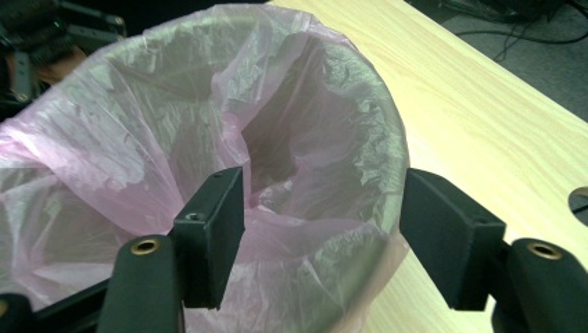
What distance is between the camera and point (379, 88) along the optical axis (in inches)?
6.12

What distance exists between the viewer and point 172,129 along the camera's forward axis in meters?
0.214

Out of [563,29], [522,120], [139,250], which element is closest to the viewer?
[139,250]

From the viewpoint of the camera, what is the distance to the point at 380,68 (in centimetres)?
43.2

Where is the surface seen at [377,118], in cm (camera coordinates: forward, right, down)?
(14.7, 4.2, -2.4)

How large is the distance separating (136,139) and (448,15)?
1.696 m

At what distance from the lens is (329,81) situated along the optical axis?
173mm

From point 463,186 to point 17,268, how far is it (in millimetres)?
373

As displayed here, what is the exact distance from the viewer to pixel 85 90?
184 mm

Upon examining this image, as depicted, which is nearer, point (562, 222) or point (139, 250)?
point (139, 250)

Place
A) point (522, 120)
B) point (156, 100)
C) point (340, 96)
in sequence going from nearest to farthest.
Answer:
point (340, 96) < point (156, 100) < point (522, 120)

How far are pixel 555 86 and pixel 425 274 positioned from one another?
52.83 inches

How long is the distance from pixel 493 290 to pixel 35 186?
212 mm

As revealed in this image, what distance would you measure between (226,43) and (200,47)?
18 millimetres

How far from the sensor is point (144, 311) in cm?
4.9

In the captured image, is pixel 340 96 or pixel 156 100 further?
pixel 156 100

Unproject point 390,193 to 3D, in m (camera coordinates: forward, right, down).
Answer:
(0.115, 0.037, 0.010)

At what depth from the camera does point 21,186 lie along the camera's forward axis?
0.162 meters

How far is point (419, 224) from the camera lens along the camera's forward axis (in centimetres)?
9.0

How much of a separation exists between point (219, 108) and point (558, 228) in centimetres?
34.0

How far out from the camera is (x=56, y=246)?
0.170m

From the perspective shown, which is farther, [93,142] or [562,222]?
[562,222]

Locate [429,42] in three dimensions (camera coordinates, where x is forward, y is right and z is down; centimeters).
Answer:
(44.7, 20.4, -18.7)
